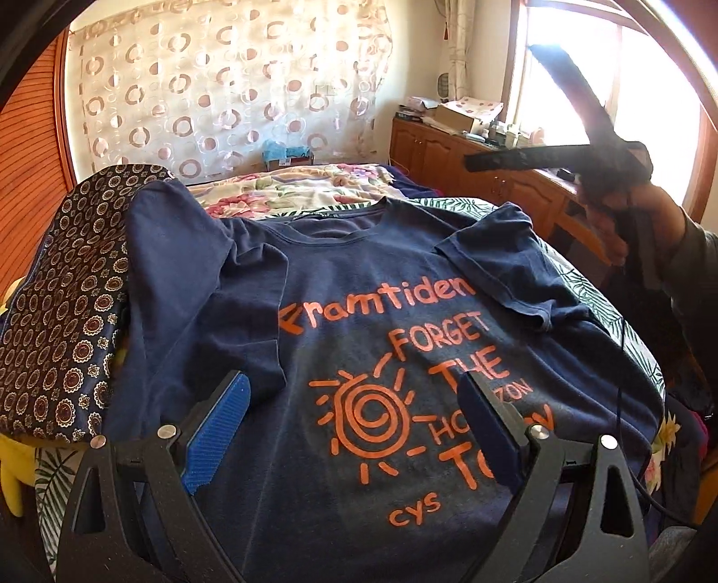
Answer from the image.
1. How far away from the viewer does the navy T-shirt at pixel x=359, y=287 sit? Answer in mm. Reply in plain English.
From where the picture was taken, the navy T-shirt at pixel x=359, y=287 is about 240mm away.
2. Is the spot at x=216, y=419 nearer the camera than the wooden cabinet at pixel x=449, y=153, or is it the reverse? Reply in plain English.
Between the wooden cabinet at pixel x=449, y=153 and the spot at x=216, y=419, the nearer to the camera turns out to be the spot at x=216, y=419.
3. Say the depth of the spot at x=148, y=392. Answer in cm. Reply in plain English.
The camera sees the spot at x=148, y=392 at a depth of 12.7cm.
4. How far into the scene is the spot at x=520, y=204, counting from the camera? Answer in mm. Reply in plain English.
The z-distance from the camera to the spot at x=520, y=204 is 1192mm.
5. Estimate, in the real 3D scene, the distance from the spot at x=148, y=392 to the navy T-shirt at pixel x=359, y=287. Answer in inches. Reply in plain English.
The distance separating the spot at x=148, y=392 and the navy T-shirt at pixel x=359, y=287 is roughly 7.3in.
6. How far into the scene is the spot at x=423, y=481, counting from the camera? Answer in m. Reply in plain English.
In camera coordinates, the spot at x=423, y=481 has a depth of 0.129m.
